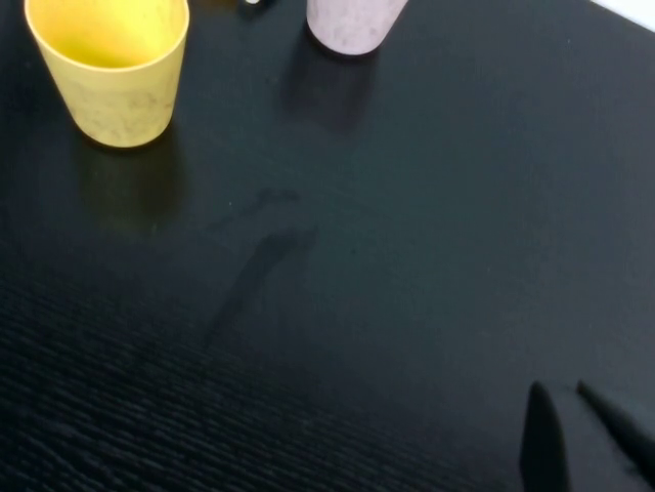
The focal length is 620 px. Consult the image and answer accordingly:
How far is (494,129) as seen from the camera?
45.8cm

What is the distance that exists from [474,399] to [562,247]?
0.432ft

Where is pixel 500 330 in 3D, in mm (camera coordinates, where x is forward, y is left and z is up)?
(391, -114, -49)

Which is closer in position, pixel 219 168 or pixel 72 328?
pixel 72 328

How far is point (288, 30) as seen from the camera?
0.45 m

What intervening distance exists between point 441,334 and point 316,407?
92mm

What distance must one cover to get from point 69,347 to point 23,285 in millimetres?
44

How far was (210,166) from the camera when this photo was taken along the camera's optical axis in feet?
1.29

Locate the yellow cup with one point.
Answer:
(108, 64)

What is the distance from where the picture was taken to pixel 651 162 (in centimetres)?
48.1

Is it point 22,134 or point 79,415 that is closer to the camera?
point 79,415

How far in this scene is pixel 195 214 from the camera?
0.38 metres

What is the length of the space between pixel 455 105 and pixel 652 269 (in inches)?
7.12

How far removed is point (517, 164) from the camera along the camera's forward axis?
45.0cm

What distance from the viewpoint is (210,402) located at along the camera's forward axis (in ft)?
1.09

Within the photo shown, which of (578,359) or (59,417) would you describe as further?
(578,359)

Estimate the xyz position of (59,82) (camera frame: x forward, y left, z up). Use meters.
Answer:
(0.332, 0.138, 0.091)

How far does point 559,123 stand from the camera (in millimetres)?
476
